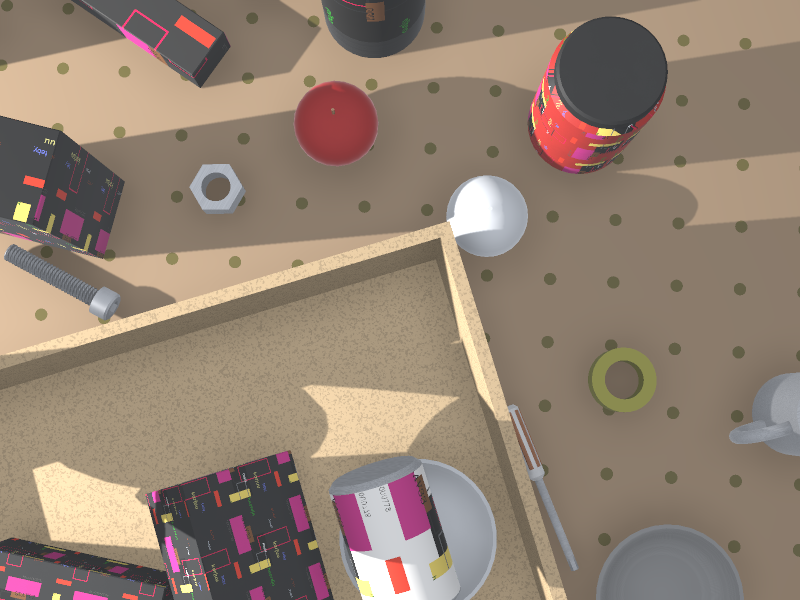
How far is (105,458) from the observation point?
2.856 feet

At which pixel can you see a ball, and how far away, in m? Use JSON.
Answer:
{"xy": [487, 215], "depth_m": 0.826}

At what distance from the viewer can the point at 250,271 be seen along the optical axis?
0.89 meters

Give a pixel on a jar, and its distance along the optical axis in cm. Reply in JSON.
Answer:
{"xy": [597, 94], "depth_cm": 74.7}

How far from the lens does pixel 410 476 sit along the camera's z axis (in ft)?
2.53

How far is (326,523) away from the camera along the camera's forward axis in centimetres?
86.5

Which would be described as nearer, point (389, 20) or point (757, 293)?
point (389, 20)

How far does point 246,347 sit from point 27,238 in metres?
0.20

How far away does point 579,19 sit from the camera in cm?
91.0

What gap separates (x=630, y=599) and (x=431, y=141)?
0.42 meters

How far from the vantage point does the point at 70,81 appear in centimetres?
90.6

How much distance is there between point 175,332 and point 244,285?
0.11 meters

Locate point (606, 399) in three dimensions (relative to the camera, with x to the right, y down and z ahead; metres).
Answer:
(0.169, 0.082, 0.858)

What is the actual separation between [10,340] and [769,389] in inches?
24.89

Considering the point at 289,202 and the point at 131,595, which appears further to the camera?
the point at 289,202

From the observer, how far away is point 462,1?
91.2 centimetres

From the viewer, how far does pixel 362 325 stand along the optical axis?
881 millimetres

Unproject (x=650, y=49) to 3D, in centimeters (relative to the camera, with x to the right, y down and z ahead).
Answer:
(18.0, -18.0, 75.0)

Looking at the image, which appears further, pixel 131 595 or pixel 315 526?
pixel 315 526
